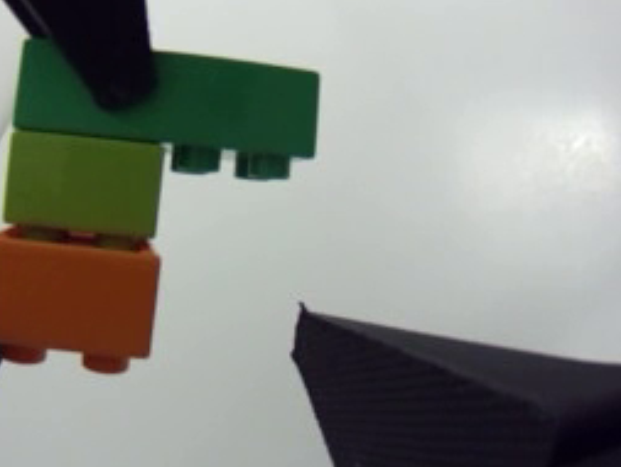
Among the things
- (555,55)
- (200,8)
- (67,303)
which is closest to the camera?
(67,303)

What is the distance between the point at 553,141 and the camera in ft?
0.873

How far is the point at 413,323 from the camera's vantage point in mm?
264

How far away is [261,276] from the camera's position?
0.326 metres

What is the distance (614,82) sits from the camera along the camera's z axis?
0.845 ft

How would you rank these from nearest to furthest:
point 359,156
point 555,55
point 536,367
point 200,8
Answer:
point 536,367, point 555,55, point 359,156, point 200,8

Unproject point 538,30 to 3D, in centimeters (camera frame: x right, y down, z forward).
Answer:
(14.4, -11.2, 30.0)

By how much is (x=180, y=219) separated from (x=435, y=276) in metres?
0.199

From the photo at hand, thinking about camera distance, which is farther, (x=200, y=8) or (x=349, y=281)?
(x=200, y=8)

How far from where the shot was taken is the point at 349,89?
0.363 meters

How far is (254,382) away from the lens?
293 millimetres

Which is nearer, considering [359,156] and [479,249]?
[479,249]

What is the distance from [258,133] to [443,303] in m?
0.176

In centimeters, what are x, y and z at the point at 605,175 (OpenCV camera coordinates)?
(14.5, -2.3, 24.2)

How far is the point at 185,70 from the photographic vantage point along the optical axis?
10.4cm

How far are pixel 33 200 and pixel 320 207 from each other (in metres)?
0.241

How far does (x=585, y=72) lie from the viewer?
27.0 centimetres

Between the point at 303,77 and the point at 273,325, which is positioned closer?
the point at 303,77

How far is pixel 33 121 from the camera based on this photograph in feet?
0.312

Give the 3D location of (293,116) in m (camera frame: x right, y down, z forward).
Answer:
(-0.003, -0.024, 0.113)

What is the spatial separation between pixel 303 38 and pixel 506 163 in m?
0.213

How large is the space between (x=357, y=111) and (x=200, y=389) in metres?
0.193

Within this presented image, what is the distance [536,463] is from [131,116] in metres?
0.090
